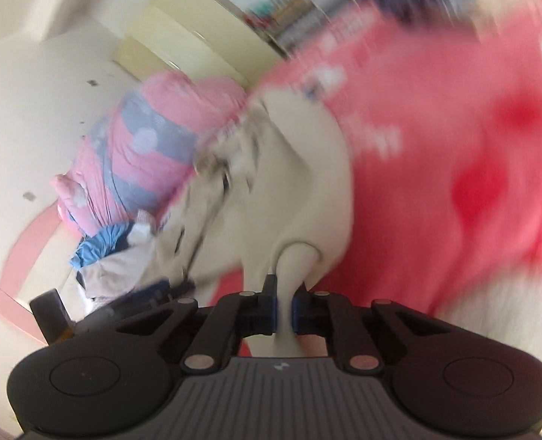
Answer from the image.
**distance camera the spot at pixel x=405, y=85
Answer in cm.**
28.0 centimetres.

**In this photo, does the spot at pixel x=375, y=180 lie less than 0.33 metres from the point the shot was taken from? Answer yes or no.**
Yes.

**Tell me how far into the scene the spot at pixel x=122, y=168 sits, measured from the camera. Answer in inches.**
41.8 inches.

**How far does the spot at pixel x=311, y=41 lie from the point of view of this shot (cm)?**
109.7 centimetres.

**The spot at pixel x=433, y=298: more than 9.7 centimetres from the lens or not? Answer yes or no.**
Yes.

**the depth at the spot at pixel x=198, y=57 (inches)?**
82.1 inches.

